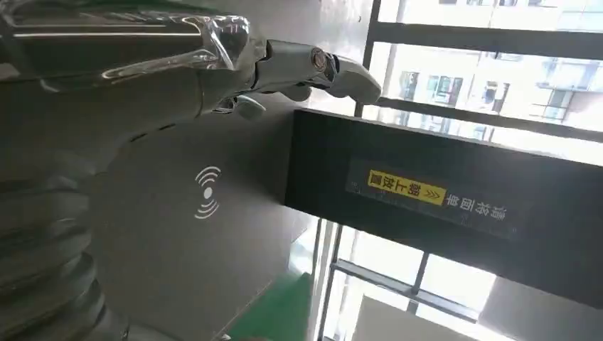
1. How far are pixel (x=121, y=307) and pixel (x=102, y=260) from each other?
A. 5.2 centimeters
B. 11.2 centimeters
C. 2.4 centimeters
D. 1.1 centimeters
A
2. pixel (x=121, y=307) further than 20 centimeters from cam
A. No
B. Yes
B
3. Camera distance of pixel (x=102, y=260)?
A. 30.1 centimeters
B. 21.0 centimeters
B
